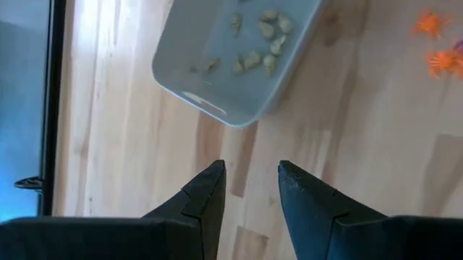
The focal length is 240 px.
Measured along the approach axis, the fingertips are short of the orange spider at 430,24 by 6.0 inches.
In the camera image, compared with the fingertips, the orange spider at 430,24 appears higher.
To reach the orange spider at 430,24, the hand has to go right.
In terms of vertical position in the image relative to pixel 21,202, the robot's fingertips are further up.
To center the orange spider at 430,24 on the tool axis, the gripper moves 7.1 inches to the right and 3.0 inches up.
